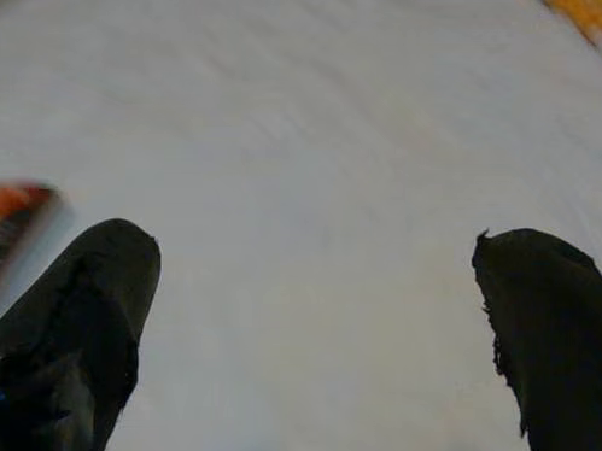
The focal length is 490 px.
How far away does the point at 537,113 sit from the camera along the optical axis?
38.4 centimetres

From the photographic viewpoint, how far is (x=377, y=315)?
26.1cm

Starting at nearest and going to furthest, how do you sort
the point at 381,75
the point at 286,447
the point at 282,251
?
the point at 286,447
the point at 282,251
the point at 381,75

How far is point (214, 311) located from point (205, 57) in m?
0.334

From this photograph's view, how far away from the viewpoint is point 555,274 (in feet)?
0.266

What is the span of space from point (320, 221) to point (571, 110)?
8.83 inches

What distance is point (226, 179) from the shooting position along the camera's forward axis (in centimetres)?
35.3

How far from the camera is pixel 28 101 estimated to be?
0.466m

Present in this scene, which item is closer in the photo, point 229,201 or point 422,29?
point 229,201

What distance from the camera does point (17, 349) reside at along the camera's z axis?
0.195 ft

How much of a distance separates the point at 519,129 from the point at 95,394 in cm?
36.9

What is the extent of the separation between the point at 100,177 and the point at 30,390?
0.332 m

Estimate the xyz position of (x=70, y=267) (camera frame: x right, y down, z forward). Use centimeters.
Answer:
(-3.6, 0.6, 7.5)

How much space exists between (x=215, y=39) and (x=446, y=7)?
10.40 inches

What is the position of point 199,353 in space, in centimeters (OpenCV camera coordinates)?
(-5.2, 6.5, 25.1)

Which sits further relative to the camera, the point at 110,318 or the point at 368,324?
the point at 368,324

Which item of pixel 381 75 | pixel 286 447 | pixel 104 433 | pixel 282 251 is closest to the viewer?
pixel 104 433

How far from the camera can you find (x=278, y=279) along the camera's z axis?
283 millimetres

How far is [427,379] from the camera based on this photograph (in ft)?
0.769

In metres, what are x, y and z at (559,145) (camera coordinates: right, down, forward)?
(0.182, -0.057, 0.354)

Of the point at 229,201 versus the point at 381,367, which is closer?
the point at 381,367

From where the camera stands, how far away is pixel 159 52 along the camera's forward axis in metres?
0.527

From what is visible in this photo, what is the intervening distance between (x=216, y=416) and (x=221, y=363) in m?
0.027
